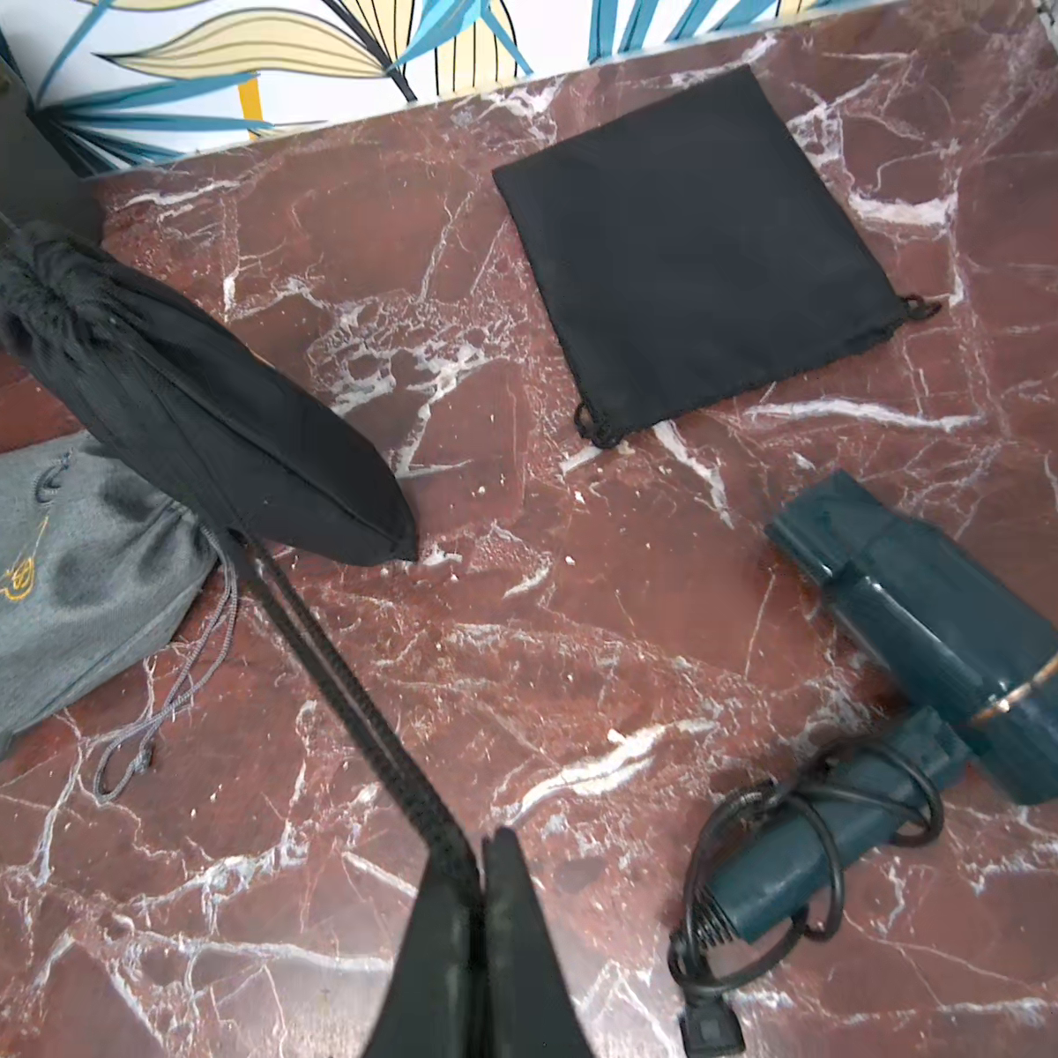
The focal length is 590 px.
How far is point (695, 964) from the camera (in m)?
0.275
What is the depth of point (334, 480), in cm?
30.2
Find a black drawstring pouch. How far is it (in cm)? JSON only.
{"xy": [707, 273], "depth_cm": 41.5}
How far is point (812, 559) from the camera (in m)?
0.303
